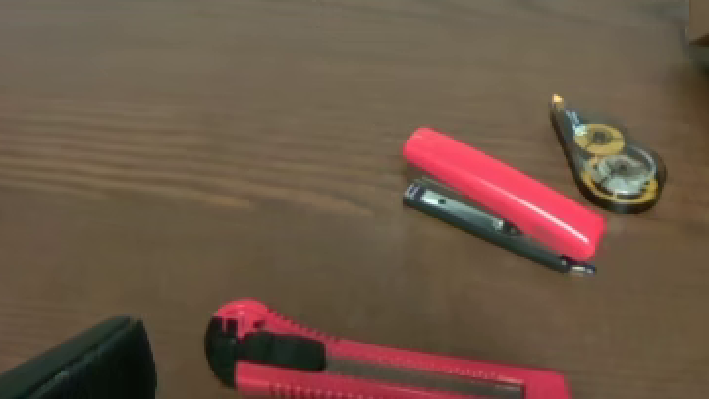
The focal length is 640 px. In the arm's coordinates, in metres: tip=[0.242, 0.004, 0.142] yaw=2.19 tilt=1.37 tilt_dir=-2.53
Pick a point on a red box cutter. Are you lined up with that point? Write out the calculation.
Red box cutter: pixel (273, 358)
Spot straight below the gripper: below the image
Error right in the image ~ -0.058 m
Error up in the image ~ 0.086 m
Image right, in the arm's axes = (cos(yaw), sin(yaw)) = (cos(2.19), sin(2.19)) = (-0.580, 0.814)
Image up, in the arm's axes = (-sin(yaw), cos(yaw)) = (-0.814, -0.580)
Move = error right * image right + error up * image up = -0.058 * (-0.580, 0.814) + 0.086 * (-0.814, -0.580) = (-0.036, -0.097) m
New position = tip + move = (0.242, 0.004) + (-0.036, -0.097) = (0.206, -0.093) m
Length of the move = sqrt((-0.036)**2 + (-0.097)**2) = 0.103 m
Lined up (within 0.02 m)? 0.103 >= 0.02, so no
